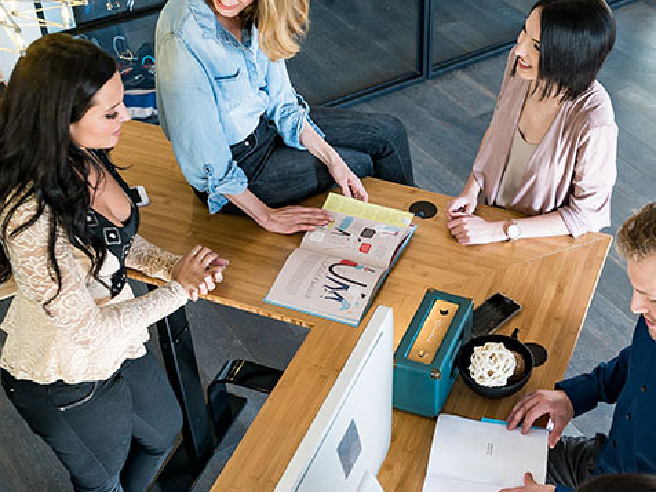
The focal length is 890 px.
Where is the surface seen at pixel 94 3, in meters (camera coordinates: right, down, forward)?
(-1.04, -1.08, 3.98)

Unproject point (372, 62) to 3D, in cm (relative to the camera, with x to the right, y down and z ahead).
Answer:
(25, -102, 492)

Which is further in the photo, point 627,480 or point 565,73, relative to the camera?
point 565,73

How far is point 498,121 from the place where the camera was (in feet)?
9.01

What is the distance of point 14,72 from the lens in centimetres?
203

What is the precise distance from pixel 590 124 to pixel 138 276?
52.2 inches

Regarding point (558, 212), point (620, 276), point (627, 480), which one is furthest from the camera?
point (620, 276)

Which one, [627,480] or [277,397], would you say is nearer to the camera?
[627,480]

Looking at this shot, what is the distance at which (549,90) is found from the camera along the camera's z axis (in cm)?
251

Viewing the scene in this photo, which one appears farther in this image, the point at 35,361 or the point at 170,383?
the point at 170,383

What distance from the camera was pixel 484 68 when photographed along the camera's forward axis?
503cm

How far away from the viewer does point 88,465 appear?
8.13ft

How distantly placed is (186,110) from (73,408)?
0.84 meters

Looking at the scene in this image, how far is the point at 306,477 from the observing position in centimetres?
141

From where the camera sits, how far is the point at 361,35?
194 inches

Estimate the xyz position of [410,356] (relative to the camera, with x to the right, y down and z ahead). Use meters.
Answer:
(0.19, 0.25, 2.02)

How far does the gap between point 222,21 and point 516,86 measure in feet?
2.93

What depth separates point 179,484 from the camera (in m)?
3.05

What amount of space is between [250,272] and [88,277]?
1.57 feet

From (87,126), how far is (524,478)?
4.15 ft

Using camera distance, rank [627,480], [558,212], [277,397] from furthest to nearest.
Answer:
[558,212], [277,397], [627,480]

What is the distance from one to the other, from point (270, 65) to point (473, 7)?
2685 millimetres

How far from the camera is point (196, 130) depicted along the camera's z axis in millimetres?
2485
